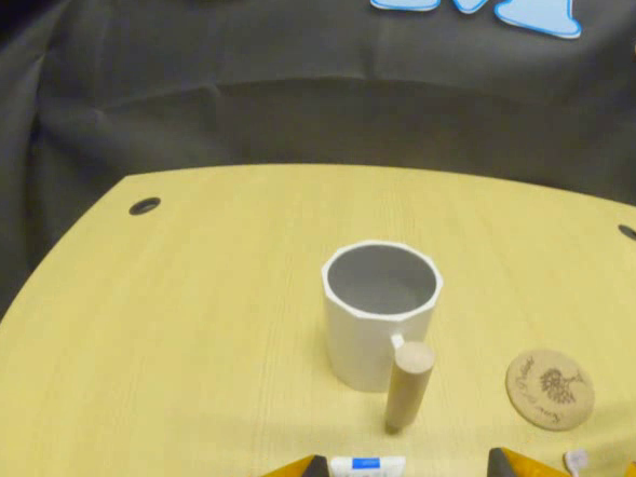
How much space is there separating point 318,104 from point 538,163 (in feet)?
1.53

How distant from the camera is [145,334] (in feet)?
1.07

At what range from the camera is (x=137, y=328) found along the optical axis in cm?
33.3

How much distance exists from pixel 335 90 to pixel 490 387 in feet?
2.04

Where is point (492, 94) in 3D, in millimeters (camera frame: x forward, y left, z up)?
(552, -302, 334)

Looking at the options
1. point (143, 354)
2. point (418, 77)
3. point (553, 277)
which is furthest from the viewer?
point (418, 77)

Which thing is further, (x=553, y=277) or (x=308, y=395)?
(x=553, y=277)

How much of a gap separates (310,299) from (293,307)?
0.84 inches

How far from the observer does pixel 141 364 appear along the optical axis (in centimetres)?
29.2

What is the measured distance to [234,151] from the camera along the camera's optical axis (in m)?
0.74

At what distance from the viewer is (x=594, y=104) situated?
0.49 metres

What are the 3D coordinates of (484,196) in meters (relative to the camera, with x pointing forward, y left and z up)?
(0.578, -0.295, 0.097)

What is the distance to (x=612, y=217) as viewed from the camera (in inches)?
21.50

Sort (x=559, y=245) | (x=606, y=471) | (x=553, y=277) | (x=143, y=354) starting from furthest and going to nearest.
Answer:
(x=559, y=245) → (x=553, y=277) → (x=143, y=354) → (x=606, y=471)

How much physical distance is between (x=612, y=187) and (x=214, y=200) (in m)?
0.82

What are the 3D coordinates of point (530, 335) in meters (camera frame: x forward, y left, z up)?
(0.300, -0.222, -0.110)

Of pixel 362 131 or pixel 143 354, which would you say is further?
pixel 362 131

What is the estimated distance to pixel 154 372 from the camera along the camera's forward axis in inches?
11.15

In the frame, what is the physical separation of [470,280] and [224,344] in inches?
11.38

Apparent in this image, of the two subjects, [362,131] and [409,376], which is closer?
[409,376]

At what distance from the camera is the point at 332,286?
10.02 inches

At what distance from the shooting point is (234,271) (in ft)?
1.33

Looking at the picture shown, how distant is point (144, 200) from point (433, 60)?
599 mm
